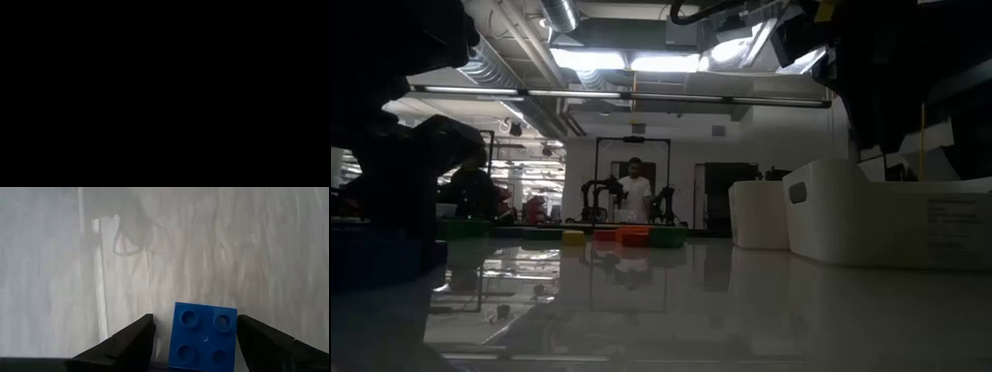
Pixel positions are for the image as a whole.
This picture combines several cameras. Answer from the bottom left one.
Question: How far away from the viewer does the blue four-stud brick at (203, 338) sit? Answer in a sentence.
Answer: I'd say 8.9 cm.

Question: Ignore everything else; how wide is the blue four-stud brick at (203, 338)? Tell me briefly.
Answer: Around 3.1 cm, I'd say.

